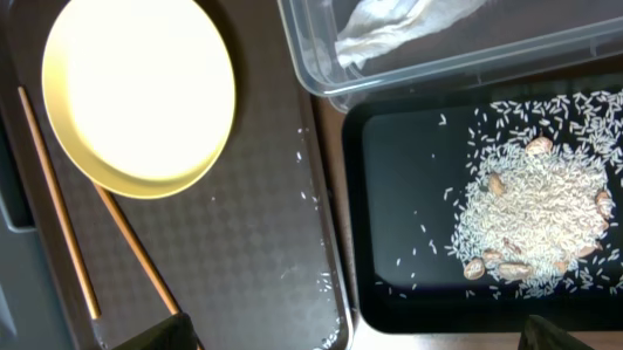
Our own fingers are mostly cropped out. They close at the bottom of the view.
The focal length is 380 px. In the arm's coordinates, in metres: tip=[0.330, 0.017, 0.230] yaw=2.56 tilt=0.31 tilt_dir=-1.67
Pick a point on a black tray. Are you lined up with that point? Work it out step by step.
Black tray: pixel (396, 183)
Where the gripper would land: (395, 207)
Offset right in the image ≈ 0.000 m
Offset up in the image ≈ 0.022 m
Image right, in the arm's axes = (cos(yaw), sin(yaw)) = (cos(2.56), sin(2.56)) = (-0.836, 0.549)
Image up, in the arm's axes = (-sin(yaw), cos(yaw)) = (-0.549, -0.836)
Move = offset right × image right + offset up × image up = 0.000 × (-0.836, 0.549) + 0.022 × (-0.549, -0.836) = (-0.012, -0.018) m
New position = tip + move = (0.330, 0.017) + (-0.012, -0.018) = (0.318, -0.001) m
Length of the move = √((-0.012)² + (-0.018)²) = 0.022 m
Lined up (within 0.02 m)? 0.022 ≥ 0.02, so no
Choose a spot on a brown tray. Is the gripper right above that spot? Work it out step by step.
Brown tray: pixel (237, 235)
Where the gripper would land: (395, 207)
Offset right in the image ≈ -0.148 m
Offset up in the image ≈ -0.030 m
Image right, in the arm's axes = (cos(yaw), sin(yaw)) = (cos(2.56), sin(2.56)) = (-0.836, 0.549)
Image up, in the arm's axes = (-sin(yaw), cos(yaw)) = (-0.549, -0.836)
Move = offset right × image right + offset up × image up = -0.148 × (-0.836, 0.549) + (-0.030) × (-0.549, -0.836) = (0.140, -0.056) m
New position = tip + move = (0.330, 0.017) + (0.140, -0.056) = (0.470, -0.039) m
Length of the move = √(0.140² + (-0.056)²) = 0.151 m
Lined up (within 0.02 m)? 0.151 ≥ 0.02, so no
